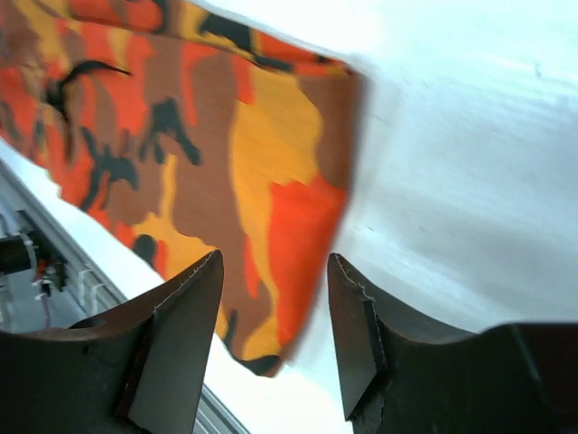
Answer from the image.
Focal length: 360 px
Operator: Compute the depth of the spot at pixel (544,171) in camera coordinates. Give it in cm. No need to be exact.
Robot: About 14 centimeters.
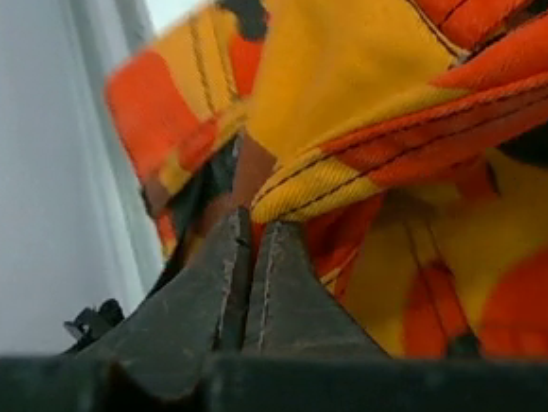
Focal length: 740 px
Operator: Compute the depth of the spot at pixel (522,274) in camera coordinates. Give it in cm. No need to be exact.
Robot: About 18 centimeters.
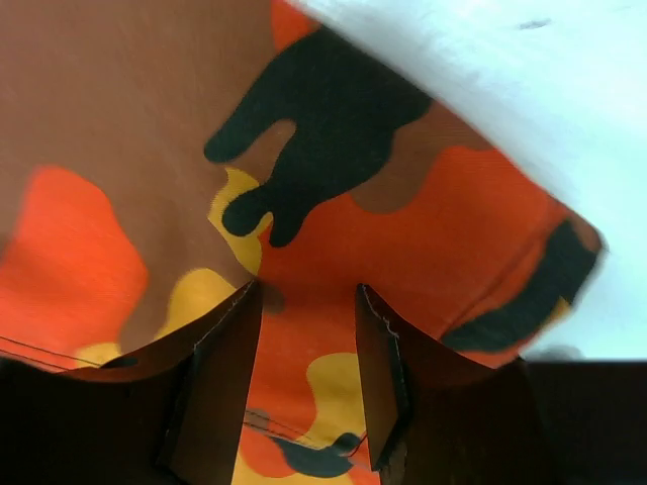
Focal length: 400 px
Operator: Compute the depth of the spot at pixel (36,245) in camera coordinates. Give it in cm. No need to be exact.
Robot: About 14 centimeters.
